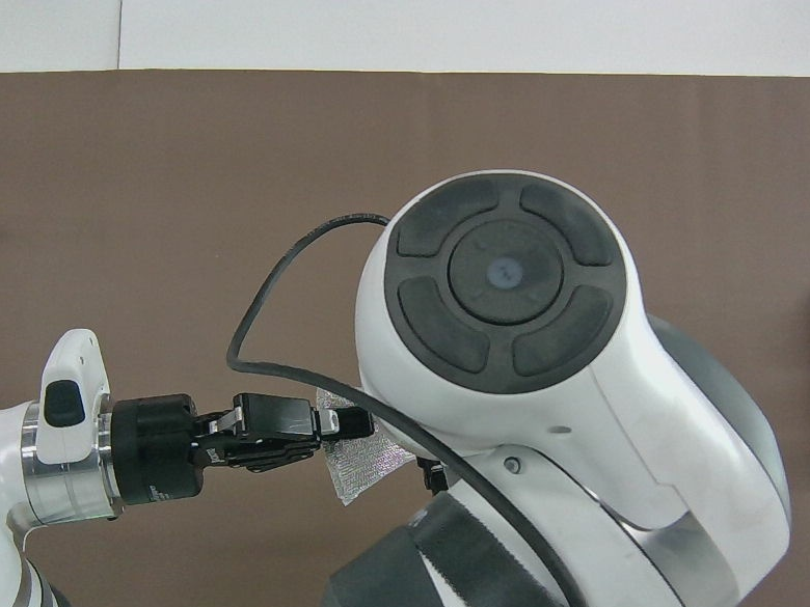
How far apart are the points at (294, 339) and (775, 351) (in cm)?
58.0
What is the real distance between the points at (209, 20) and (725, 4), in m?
0.664
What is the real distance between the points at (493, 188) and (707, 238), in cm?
75.8
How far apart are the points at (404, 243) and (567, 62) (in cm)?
80.9
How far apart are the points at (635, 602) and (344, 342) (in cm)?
67.8
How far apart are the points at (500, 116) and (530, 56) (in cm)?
9.4
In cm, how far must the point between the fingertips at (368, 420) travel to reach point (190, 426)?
12.8
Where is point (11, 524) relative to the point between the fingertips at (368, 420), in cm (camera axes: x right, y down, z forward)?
-22.3, 6.1, -8.0
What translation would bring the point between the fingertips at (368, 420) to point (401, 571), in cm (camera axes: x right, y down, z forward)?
3.1, 2.8, -30.6
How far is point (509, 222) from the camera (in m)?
0.203
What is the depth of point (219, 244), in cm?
87.9
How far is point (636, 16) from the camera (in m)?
0.916
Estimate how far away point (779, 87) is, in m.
0.895
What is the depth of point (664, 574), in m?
0.218
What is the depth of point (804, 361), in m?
0.856
